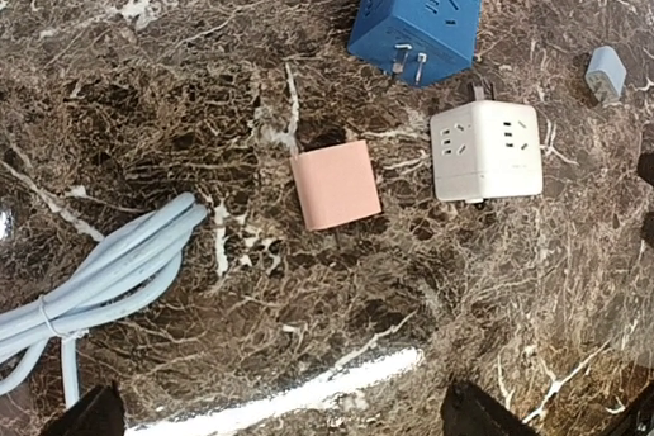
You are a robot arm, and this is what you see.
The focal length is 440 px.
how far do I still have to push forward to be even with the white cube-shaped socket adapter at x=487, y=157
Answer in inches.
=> 6.0 in
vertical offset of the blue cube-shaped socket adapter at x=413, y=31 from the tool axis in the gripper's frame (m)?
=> Up 0.073 m
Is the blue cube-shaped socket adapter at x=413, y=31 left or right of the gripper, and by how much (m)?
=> Right 0.070 m
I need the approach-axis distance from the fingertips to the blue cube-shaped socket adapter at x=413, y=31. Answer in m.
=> 0.172 m
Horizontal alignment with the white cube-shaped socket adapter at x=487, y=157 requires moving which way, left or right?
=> Right
